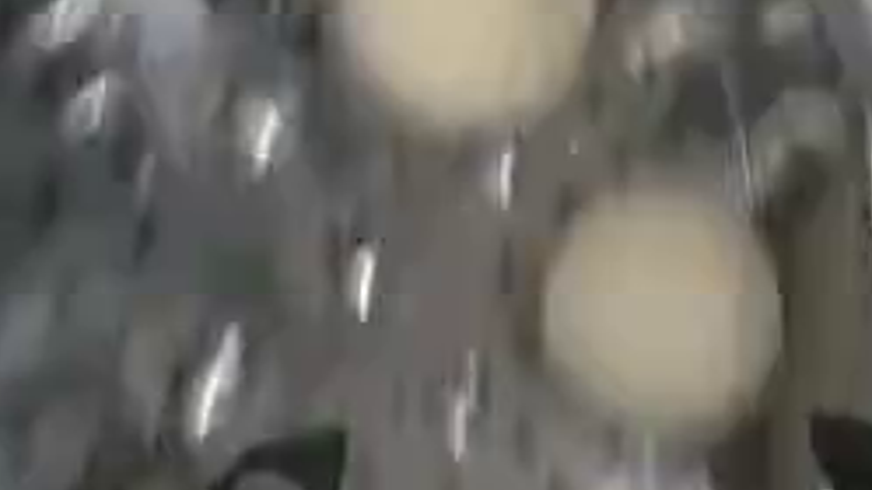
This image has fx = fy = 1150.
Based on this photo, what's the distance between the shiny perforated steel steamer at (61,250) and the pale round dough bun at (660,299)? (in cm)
16.2

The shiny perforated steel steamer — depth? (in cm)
30.1

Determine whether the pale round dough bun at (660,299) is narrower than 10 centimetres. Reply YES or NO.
YES

